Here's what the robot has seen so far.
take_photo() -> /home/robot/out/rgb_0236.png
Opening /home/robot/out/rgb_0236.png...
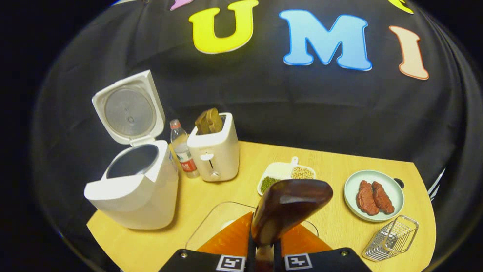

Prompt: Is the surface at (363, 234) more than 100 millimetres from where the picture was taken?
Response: Yes

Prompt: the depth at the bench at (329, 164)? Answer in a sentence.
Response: That's 453 millimetres.

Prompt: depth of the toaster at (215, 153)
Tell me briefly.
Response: 391 millimetres.

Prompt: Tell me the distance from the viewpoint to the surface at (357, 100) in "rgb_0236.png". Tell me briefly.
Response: Somewhere near 456 millimetres.

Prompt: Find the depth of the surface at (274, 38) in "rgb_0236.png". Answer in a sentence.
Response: The depth is 445 millimetres.

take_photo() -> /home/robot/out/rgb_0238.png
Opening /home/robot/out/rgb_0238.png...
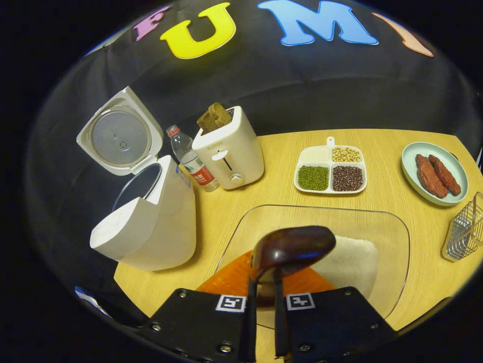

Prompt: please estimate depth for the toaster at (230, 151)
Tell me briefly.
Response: 303 millimetres or so.

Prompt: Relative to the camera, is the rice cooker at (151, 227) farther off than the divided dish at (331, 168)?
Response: No

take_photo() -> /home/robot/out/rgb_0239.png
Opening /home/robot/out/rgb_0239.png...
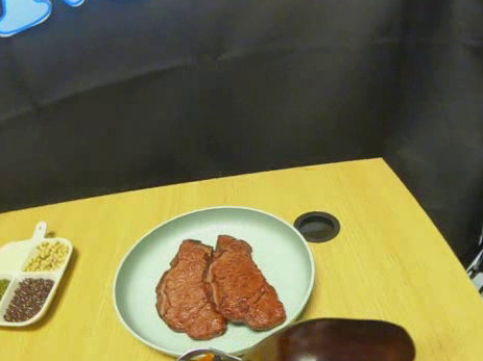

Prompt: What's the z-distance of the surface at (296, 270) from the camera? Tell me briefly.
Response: 303 millimetres from the camera.

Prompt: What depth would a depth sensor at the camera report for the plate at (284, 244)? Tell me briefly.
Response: Estimated at 336 millimetres.

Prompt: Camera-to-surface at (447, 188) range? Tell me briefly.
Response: About 571 millimetres.

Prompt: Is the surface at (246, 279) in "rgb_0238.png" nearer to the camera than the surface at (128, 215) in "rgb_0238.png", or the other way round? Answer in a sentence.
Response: That would be the surface at (246, 279) in "rgb_0238.png".

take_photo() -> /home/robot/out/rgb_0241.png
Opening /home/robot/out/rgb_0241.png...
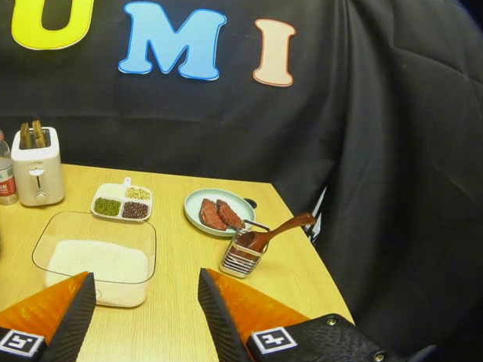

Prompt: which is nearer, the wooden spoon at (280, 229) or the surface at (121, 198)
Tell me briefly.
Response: Closer: the wooden spoon at (280, 229)

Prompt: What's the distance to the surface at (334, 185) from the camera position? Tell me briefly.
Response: Roughly 972 millimetres.

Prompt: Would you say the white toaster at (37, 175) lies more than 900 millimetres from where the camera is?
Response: No

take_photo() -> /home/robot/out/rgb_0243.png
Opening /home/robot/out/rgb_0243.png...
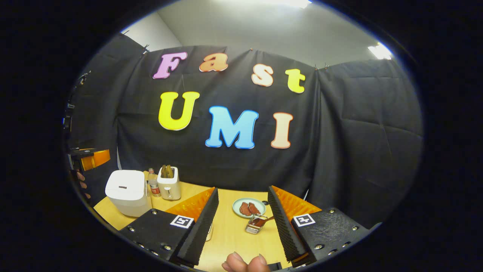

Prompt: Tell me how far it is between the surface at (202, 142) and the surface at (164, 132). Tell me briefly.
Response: About 291 millimetres apart.

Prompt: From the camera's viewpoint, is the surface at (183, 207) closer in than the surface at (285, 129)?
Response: Yes

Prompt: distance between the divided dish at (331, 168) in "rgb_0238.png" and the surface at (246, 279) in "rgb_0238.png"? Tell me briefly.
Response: Best guess: 308 millimetres.

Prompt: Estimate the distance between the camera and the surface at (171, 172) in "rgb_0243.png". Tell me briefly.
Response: Approximately 577 millimetres.

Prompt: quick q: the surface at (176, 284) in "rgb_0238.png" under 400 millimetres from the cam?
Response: Yes

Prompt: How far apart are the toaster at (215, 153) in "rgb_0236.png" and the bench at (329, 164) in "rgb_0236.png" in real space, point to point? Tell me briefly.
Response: Roughly 368 millimetres in a straight line.

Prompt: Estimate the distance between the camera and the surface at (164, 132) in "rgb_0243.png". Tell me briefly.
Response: Roughly 710 millimetres from the viewpoint.

